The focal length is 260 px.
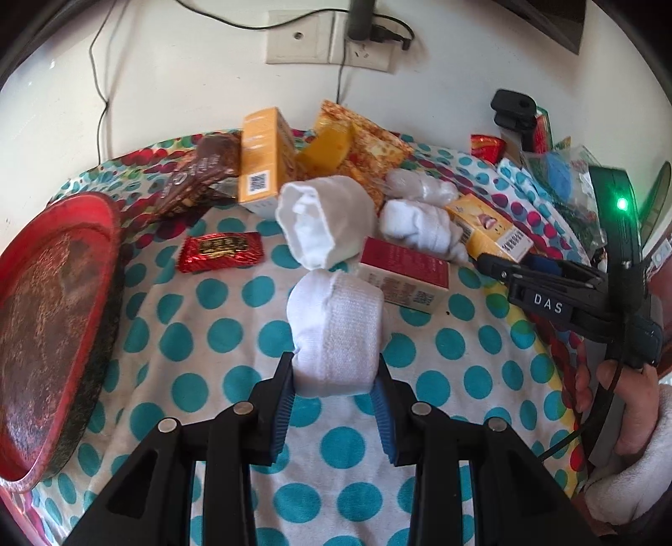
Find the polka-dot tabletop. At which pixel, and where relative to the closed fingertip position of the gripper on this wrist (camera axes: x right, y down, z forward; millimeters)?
(219,336), offset (-71, -5, 20)

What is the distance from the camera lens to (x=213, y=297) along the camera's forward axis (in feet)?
0.541

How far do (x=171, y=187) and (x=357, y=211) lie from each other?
6.17 inches

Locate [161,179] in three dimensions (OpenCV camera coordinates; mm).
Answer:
(-211, -137, 247)

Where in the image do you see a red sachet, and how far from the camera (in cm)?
(221, 252), 16.8 cm

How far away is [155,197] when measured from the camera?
0.746ft

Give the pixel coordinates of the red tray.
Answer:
[51,311]

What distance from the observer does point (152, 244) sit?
0.187 meters

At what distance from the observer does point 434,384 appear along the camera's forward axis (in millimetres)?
145

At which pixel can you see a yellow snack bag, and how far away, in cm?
(357, 139), 22.6 cm

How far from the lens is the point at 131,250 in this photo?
18.2 cm

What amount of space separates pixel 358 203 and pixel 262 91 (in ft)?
0.859

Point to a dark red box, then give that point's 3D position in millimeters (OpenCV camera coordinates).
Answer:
(403, 273), at (45, -10, 156)

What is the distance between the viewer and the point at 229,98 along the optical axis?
26.6 cm

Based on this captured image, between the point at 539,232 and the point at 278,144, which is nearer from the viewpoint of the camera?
the point at 278,144

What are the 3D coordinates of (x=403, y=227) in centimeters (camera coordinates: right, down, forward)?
(5.3, -4.6, 18.0)

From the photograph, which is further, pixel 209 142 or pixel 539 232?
pixel 539 232

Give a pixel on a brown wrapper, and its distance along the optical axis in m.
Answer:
(198, 177), 0.165 m

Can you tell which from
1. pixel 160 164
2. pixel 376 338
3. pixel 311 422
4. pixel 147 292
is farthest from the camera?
pixel 160 164

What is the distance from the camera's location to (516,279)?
0.442 feet

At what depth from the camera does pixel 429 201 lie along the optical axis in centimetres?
22.3

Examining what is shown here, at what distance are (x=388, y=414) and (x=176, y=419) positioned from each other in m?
0.067

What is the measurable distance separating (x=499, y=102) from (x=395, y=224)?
34.8 cm
